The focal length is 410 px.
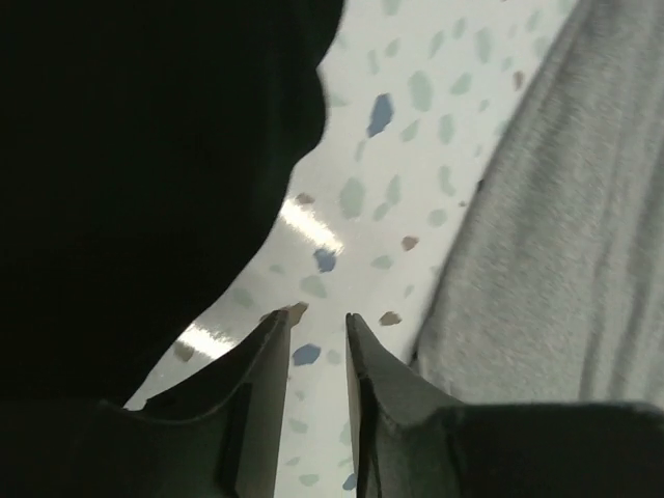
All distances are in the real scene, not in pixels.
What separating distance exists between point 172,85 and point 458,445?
0.496ft

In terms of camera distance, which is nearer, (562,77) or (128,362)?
(128,362)

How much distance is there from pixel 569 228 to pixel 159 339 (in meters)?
0.28

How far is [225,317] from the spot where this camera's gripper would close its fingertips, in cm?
5.2

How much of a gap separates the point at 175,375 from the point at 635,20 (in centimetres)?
37.5

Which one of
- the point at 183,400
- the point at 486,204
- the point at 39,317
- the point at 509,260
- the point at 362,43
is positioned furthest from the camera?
the point at 509,260

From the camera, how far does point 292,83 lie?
0.544ft

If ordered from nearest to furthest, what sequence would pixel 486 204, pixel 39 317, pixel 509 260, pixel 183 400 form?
pixel 183 400 < pixel 39 317 < pixel 486 204 < pixel 509 260

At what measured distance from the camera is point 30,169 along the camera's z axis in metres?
0.13

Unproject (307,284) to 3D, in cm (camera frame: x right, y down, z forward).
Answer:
(-1.5, 1.6, 19.7)

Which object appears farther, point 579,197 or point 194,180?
point 579,197

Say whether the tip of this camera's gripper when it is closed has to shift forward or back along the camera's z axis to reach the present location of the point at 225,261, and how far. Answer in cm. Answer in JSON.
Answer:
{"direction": "forward", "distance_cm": 2.1}

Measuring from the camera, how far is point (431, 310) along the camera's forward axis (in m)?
0.25

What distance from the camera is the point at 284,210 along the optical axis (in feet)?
0.59

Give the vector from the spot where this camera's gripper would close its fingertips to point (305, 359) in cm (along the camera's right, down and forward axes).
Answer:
(-0.9, 3.0, 5.8)

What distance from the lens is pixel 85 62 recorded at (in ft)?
0.42

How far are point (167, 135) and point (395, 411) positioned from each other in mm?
128

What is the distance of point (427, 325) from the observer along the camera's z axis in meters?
0.25

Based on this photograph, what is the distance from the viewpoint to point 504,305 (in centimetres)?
27.6

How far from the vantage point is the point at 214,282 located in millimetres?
170

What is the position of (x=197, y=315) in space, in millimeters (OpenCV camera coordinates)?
(-60, 27, 171)

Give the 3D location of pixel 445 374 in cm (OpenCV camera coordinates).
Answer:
(6.8, 7.8, 25.8)

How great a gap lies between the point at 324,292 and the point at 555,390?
242 millimetres

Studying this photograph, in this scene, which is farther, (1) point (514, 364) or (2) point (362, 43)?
(1) point (514, 364)

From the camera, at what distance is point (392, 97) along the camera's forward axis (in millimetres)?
197

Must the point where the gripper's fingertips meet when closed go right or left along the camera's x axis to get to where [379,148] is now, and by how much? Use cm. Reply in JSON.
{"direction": "right", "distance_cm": 2.8}

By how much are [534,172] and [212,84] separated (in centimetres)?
21.4
